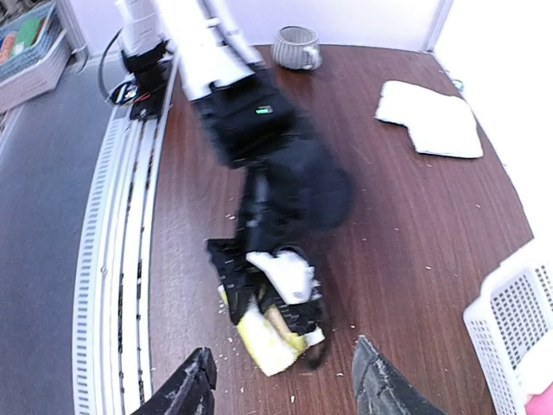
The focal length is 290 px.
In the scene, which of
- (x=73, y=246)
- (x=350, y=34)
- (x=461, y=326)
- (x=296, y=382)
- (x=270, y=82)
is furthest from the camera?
(x=350, y=34)

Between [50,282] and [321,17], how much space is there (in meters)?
0.833

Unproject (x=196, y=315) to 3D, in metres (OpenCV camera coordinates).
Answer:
(-0.112, 0.145, 0.361)

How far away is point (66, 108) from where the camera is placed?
21.39 inches

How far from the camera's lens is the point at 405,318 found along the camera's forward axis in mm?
366

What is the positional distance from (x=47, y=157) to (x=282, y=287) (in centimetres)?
56.3

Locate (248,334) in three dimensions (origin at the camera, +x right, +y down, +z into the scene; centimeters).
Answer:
(-3.8, 15.0, 32.0)

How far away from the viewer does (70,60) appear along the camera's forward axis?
0.639m

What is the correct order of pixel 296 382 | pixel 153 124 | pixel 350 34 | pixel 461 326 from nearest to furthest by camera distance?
1. pixel 296 382
2. pixel 461 326
3. pixel 153 124
4. pixel 350 34

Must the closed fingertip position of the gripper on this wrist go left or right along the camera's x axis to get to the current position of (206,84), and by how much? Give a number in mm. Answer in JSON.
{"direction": "left", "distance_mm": 66}

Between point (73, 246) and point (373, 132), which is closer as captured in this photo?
point (73, 246)

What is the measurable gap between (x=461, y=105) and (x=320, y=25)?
1.375 ft

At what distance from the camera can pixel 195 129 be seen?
1.682 ft

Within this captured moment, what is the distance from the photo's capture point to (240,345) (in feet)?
1.135

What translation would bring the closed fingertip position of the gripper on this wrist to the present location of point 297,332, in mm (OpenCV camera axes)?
(14, 59, 155)

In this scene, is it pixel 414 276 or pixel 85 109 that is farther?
pixel 85 109

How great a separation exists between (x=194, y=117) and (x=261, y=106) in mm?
314

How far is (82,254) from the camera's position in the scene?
1.267 ft

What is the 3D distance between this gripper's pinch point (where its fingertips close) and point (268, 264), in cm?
19.2

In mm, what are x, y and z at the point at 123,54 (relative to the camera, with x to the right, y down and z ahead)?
(-291, -278, 438)

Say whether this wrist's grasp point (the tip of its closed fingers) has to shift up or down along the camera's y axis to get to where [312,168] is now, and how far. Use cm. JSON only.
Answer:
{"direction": "up", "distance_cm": 8.3}

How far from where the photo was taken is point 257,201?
0.960ft

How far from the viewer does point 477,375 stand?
0.320 m

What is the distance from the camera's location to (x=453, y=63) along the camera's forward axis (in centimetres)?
66.5

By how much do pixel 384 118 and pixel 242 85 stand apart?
0.368 meters

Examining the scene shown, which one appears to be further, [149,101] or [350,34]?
[350,34]

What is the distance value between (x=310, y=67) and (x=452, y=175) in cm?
36.4
